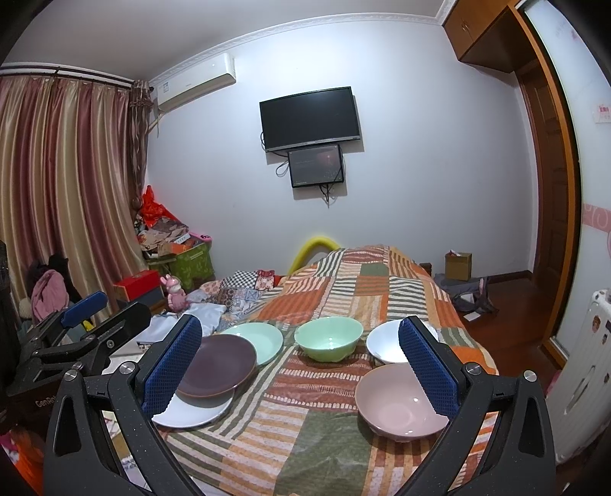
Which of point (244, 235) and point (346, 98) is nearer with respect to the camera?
point (346, 98)

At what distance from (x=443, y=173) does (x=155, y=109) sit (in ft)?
9.290

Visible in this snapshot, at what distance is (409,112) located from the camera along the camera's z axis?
4.706 ft

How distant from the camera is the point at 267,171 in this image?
1.803 metres

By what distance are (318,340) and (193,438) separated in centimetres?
34.2

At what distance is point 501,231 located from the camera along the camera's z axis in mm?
1498

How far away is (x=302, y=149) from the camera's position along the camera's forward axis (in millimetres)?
1628

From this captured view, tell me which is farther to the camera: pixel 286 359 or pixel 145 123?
pixel 145 123

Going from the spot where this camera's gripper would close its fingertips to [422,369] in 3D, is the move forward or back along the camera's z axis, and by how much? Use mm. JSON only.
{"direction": "back", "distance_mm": 44}

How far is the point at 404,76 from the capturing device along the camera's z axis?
1.343 meters

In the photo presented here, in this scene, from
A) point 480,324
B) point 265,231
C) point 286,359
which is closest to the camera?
point 286,359

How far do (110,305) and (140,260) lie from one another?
46.7 centimetres

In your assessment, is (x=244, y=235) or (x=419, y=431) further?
(x=244, y=235)

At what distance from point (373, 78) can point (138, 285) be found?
216.9cm

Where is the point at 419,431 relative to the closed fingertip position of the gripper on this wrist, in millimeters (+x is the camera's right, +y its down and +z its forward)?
(166, 208, 94)

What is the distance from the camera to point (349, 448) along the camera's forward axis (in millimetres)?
227

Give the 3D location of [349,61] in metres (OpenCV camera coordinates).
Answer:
(0.412, -1.551, 1.398)

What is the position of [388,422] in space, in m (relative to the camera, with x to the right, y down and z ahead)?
(0.132, 0.246, 0.261)

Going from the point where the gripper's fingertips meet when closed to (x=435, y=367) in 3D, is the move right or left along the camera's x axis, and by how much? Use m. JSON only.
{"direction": "right", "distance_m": 0.054}

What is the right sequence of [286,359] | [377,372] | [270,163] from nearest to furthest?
[377,372] < [286,359] < [270,163]

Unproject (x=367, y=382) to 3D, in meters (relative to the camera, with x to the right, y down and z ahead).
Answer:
(0.107, 0.197, 0.313)

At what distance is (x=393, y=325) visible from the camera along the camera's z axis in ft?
1.535

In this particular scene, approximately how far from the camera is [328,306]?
70.1cm

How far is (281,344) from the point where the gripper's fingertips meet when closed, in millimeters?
419

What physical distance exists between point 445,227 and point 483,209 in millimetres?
421

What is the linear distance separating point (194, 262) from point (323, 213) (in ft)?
3.669

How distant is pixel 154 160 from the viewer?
197.8 cm
